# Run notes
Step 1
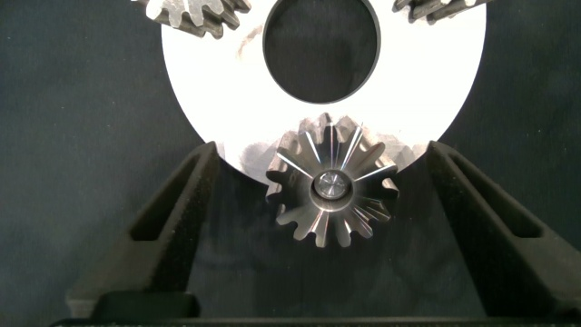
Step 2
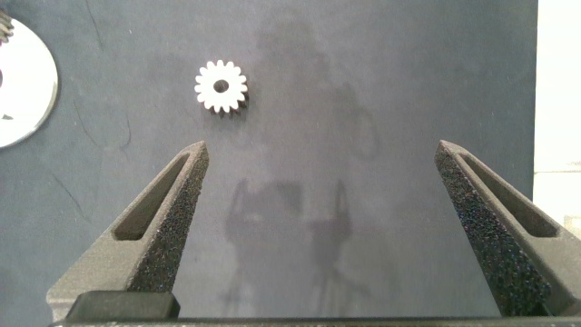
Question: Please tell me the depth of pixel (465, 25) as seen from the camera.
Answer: About 345 mm from the camera.

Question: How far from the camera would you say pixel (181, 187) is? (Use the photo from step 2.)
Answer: 98 mm, roughly.

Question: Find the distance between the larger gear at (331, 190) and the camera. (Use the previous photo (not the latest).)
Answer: Roughly 110 mm from the viewpoint.

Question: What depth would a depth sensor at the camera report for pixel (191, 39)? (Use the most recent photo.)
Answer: It's about 314 mm away.

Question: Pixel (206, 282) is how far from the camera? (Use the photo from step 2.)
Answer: Estimated at 305 mm.

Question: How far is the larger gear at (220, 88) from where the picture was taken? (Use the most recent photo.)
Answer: Looks like 299 mm.

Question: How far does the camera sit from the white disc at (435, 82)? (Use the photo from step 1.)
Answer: About 129 mm.

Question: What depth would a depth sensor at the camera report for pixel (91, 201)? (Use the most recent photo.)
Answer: It's 298 mm away.

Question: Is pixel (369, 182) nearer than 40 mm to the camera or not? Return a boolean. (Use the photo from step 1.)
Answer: False

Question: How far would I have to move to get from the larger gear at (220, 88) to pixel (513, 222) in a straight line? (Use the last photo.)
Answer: It's about 273 mm.

